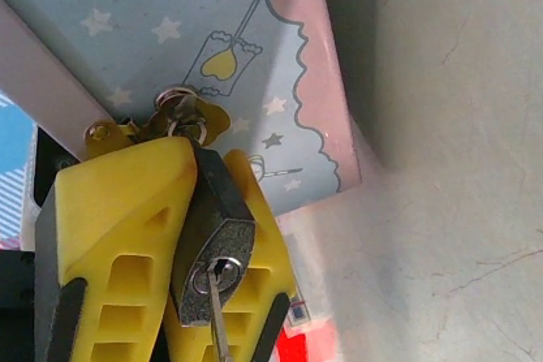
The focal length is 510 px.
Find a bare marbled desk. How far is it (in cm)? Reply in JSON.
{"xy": [490, 171], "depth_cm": 12.7}
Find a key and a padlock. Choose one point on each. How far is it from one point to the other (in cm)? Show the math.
Key: pixel (222, 348), depth ≈ 10.0 cm
Padlock: pixel (211, 232), depth ≈ 10.9 cm
Gap across the image ≈ 2.3 cm
Depth gap = 10.9 − 10.0 = 0.9 cm
Total distance = √(gap across the image² + depth gap²) = √(2.3² + 0.9²) = 2.5 cm
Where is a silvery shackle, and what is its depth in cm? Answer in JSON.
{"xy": [182, 110], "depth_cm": 13.8}
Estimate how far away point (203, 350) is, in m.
0.132
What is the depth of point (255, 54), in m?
0.132
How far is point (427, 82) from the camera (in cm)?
14.4
